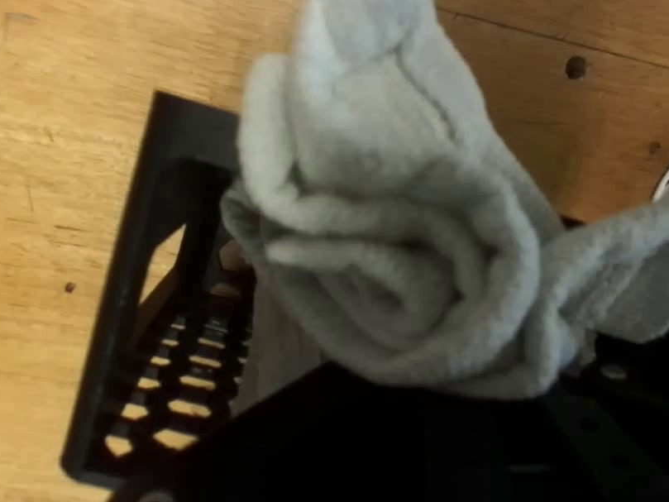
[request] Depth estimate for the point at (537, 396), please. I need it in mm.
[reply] 103
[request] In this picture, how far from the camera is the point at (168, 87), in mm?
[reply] 236
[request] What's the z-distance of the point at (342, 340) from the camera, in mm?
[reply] 105
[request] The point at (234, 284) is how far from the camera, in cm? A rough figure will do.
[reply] 24
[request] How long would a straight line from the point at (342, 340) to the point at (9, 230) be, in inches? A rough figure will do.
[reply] 7
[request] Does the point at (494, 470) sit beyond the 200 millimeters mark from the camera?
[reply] No
